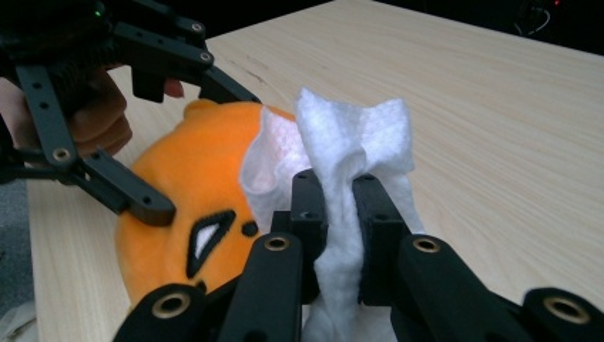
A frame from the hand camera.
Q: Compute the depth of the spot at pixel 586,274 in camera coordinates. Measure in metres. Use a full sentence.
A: From the lens, the spot at pixel 586,274 is about 0.183 m away.
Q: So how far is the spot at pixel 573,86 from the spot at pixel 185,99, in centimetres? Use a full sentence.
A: Between the spot at pixel 573,86 and the spot at pixel 185,99, the distance is 43.6 cm.
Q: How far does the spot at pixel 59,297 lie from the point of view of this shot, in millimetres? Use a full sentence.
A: The distance between the lens and the spot at pixel 59,297 is 198 mm.
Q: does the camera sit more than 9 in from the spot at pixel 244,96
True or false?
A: False.
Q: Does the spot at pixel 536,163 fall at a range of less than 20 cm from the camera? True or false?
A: False.
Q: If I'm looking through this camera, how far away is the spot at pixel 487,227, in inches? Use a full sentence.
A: In camera coordinates, the spot at pixel 487,227 has a depth of 8.3 in.
